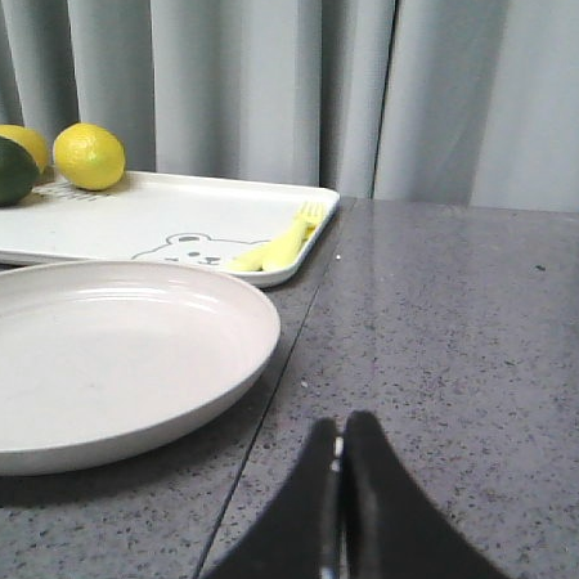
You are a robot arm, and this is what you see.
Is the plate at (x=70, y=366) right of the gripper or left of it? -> Left
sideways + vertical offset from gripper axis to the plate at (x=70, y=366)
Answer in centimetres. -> 14.4 centimetres left / 8.2 centimetres down
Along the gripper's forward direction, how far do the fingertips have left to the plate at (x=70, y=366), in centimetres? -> ~19.6 centimetres
